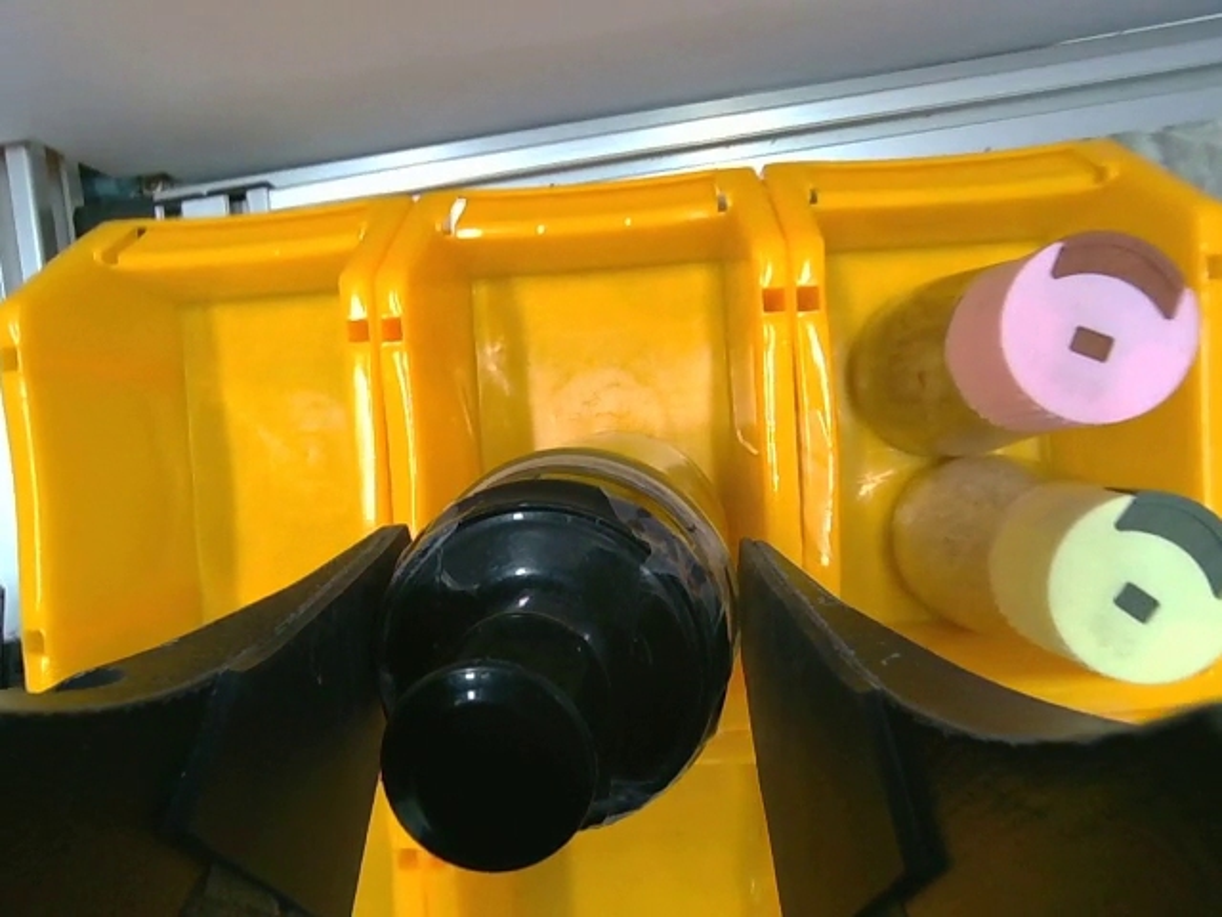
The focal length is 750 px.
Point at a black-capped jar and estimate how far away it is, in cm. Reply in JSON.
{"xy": [554, 650], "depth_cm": 9.7}
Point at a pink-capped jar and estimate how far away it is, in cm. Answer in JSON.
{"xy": [1070, 344], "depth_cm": 17.6}
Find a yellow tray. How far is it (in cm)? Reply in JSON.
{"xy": [573, 201], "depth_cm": 25.3}
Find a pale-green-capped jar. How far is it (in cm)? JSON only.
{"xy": [1127, 583], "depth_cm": 17.6}
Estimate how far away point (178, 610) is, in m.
0.29
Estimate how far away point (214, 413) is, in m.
0.30
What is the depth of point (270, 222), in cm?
26.1
